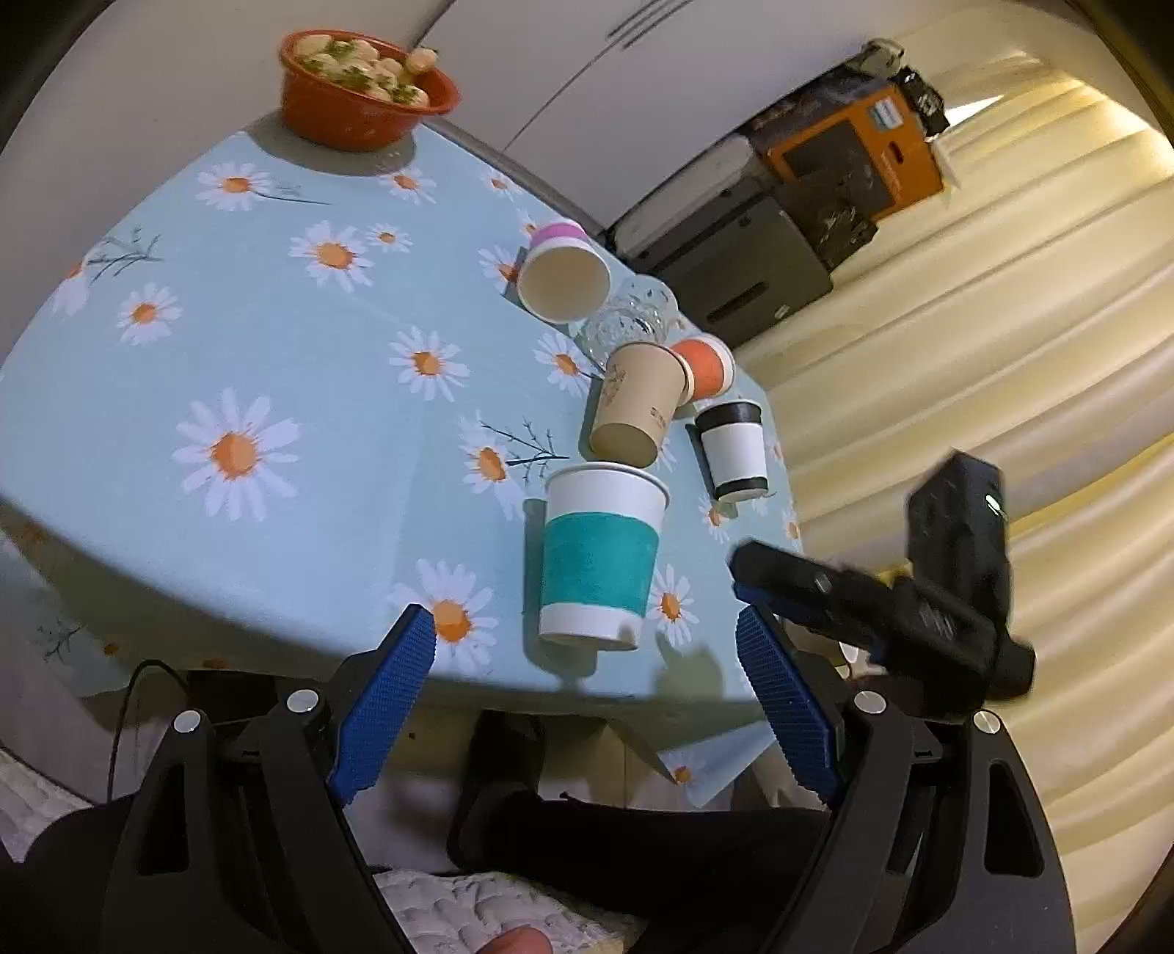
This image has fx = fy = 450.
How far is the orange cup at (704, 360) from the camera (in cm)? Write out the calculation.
True span ≈ 6.4 cm
Edges: (696, 336), (717, 395)
Span in the image = √((717 - 696)² + (395 - 336)²) = 63 px
Distance from the camera = focal length × true span / span in the image = 450 × 6.4 / 63 = 45.7 cm
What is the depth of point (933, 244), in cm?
90.0
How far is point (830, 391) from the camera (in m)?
1.137
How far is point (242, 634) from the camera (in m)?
0.148
